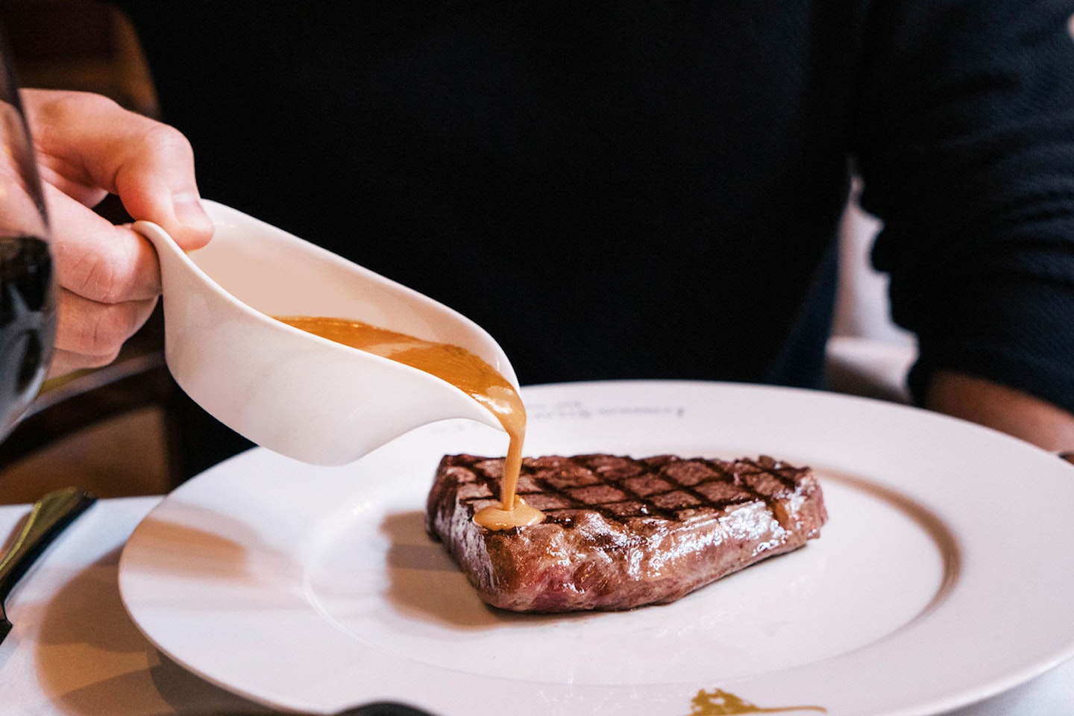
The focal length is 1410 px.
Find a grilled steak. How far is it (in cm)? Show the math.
Position in the image: (619, 526)
Edges: (432, 535), (825, 513)
Apparent size = √((825 - 432)² + (535 - 513)²) = 394 px
Actual size ≈ 13.7 cm
Distance = focal length × actual size / apparent size = 1410 × 13.7 / 394 = 49.0 cm
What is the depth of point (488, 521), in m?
0.482
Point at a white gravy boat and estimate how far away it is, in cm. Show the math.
Position in the image: (297, 362)
Edges: (133, 227), (500, 426)
Apparent size = √((500 - 133)² + (426 - 227)²) = 417 px
Actual size ≈ 13.3 cm
Distance = focal length × actual size / apparent size = 1410 × 13.3 / 417 = 45.0 cm
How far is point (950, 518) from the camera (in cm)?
49.6
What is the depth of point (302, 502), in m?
0.520
